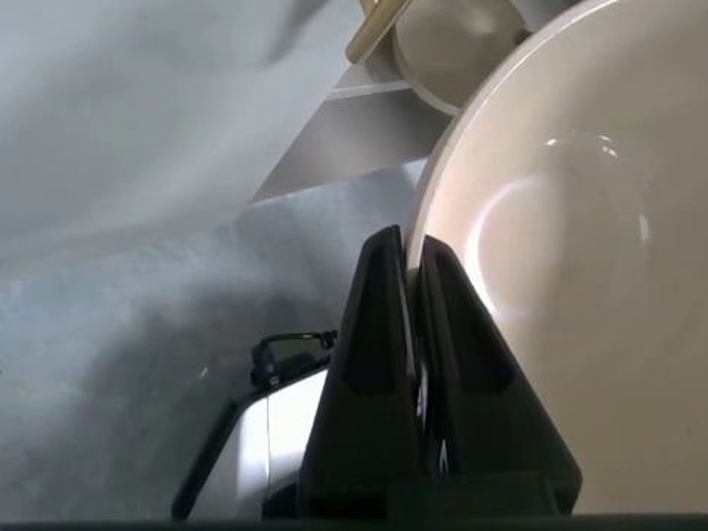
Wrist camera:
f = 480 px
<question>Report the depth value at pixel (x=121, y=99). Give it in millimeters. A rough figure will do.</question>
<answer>265 mm.</answer>
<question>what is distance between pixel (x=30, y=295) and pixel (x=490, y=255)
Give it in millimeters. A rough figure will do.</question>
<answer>614 mm.</answer>
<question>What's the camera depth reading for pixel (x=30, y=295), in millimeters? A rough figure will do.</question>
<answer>593 mm.</answer>
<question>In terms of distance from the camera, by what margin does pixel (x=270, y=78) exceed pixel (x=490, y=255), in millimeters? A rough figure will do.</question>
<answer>129 mm.</answer>
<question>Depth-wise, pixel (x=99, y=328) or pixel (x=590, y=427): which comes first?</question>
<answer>Pixel (x=590, y=427).</answer>
